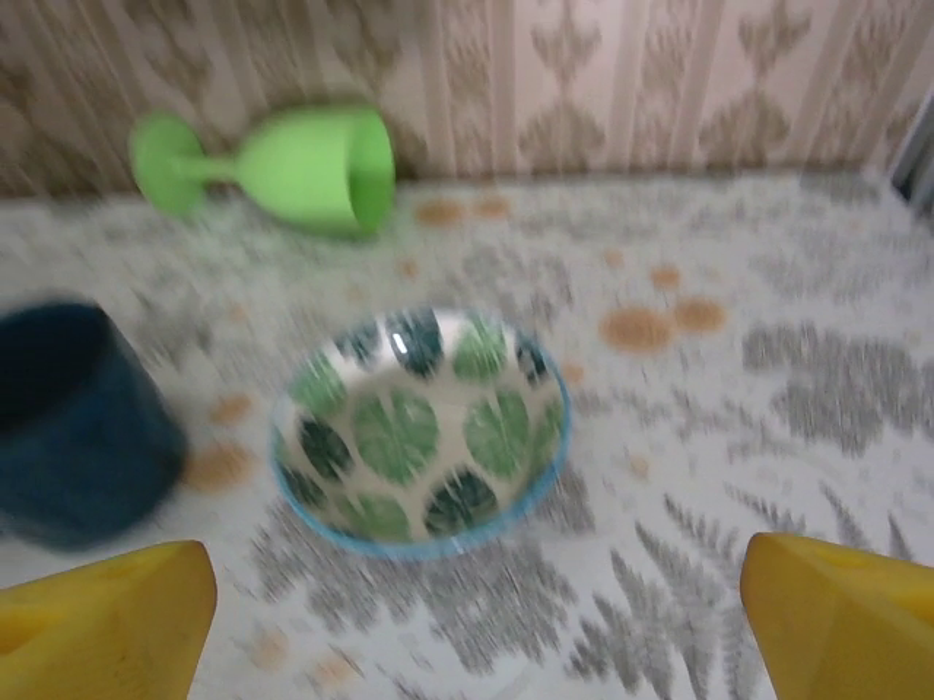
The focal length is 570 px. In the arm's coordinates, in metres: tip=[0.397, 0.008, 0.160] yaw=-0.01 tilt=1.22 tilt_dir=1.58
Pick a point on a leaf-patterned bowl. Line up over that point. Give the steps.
Leaf-patterned bowl: pixel (423, 432)
Going straight down, the gripper lands: below the picture
Error right in the picture ≈ -0.033 m
Error up in the picture ≈ 0.131 m
Picture right, in the arm's axes = (cos(yaw), sin(yaw)) = (cos(-0.01), sin(-0.01)) = (1.000, -0.010)
Picture up, in the arm's axes = (-sin(yaw), cos(yaw)) = (0.010, 1.000)
Move = error right · picture right + error up · picture up = -0.033 · (1.000, -0.010) + 0.131 · (0.010, 1.000) = (-0.032, 0.131) m
Goal = tip + move = (0.397, 0.008) + (-0.032, 0.131) = (0.365, 0.139) m
Distance to move = √((-0.032)² + 0.131²) = 0.135 m
Lined up to begin with (within 0.02 m)? 0.135 ≥ 0.02, so no
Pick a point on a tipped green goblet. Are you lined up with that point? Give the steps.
Tipped green goblet: pixel (299, 164)
Going straight down, the gripper lands: below the picture
Error right in the picture ≈ -0.118 m
Error up in the picture ≈ 0.317 m
Picture right, in the arm's axes = (cos(yaw), sin(yaw)) = (cos(-0.01), sin(-0.01)) = (1.000, -0.010)
Picture up, in the arm's axes = (-sin(yaw), cos(yaw)) = (0.010, 1.000)
Move = error right · picture right + error up · picture up = -0.118 · (1.000, -0.010) + 0.317 · (0.010, 1.000) = (-0.115, 0.318) m
Goal = tip + move = (0.397, 0.008) + (-0.115, 0.318) = (0.282, 0.326) m
Distance to move = √((-0.115)² + 0.318²) = 0.338 m
Lined up (within 0.02 m)? 0.338 ≥ 0.02, so no
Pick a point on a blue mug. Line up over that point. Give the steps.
Blue mug: pixel (75, 425)
Going straight down, the gripper lands: below the picture
Error right in the picture ≈ -0.157 m
Error up in the picture ≈ 0.093 m
Picture right, in the arm's axes = (cos(yaw), sin(yaw)) = (cos(-0.01), sin(-0.01)) = (1.000, -0.010)
Picture up, in the arm's axes = (-sin(yaw), cos(yaw)) = (0.010, 1.000)
Move = error right · picture right + error up · picture up = -0.157 · (1.000, -0.010) + 0.093 · (0.010, 1.000) = (-0.156, 0.095) m
Goal = tip + move = (0.397, 0.008) + (-0.156, 0.095) = (0.241, 0.103) m
Distance to move = √((-0.156)² + 0.095²) = 0.183 m
Lined up to begin with (within 0.02 m)? 0.183 ≥ 0.02, so no
